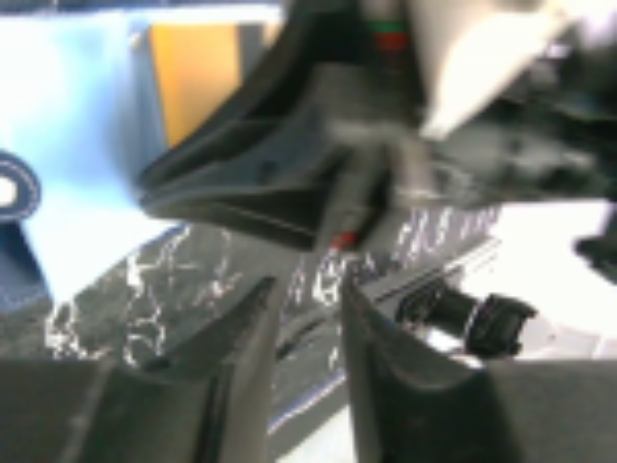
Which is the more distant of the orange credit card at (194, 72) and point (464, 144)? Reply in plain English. The orange credit card at (194, 72), by depth.
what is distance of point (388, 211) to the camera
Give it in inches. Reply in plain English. That's 5.6 inches.
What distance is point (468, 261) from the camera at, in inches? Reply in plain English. 26.2 inches from the camera.
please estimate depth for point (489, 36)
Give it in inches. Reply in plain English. Estimated at 3.4 inches.
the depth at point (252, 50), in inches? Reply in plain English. Depth: 8.1 inches.
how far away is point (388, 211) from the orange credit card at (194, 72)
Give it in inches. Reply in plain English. I'd say 4.3 inches.
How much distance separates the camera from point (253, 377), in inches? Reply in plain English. Around 3.3 inches.
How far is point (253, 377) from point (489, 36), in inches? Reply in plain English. Around 3.4 inches.
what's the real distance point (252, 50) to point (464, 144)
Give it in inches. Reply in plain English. ~5.0 inches
